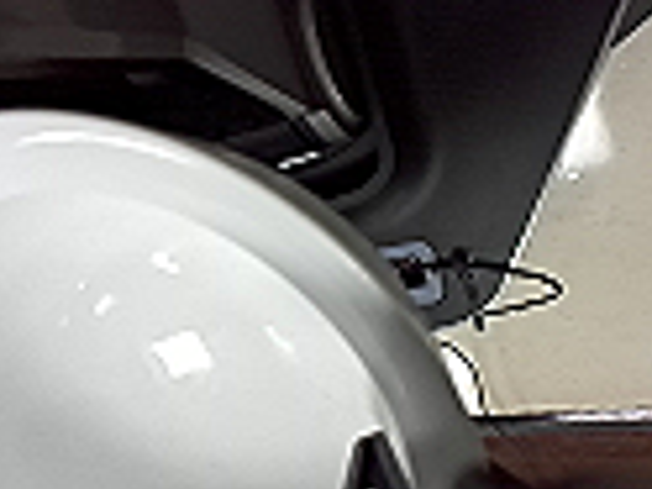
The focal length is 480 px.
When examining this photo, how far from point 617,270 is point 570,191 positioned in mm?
130

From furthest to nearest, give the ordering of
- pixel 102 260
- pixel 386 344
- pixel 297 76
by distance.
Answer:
pixel 297 76 → pixel 102 260 → pixel 386 344

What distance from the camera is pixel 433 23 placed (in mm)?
336

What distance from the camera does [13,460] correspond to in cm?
15.9

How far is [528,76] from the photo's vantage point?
32.2 centimetres

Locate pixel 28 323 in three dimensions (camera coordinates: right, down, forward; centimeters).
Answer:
(-9.1, 2.4, 14.9)

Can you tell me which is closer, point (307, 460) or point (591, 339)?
point (307, 460)

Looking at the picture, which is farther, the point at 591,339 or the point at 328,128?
the point at 591,339

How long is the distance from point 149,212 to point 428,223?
0.278 metres

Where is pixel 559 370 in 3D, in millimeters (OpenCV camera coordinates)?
(363, 196, 725)

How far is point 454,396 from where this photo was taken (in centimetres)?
10.3

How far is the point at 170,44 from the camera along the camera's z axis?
18.9 centimetres

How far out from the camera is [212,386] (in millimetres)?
152

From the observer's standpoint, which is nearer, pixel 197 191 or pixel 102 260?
pixel 197 191

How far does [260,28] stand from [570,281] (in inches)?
22.83

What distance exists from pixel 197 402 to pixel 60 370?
0.149 feet

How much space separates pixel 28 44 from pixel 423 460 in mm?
167

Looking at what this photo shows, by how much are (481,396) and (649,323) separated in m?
0.282

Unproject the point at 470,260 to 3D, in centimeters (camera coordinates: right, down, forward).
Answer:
(11.3, 1.2, 36.7)

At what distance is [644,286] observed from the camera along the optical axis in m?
0.635

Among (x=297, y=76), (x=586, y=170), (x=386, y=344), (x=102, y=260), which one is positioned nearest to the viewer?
(x=386, y=344)

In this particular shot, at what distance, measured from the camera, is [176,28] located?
0.190 meters

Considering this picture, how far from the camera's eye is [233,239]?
105 millimetres
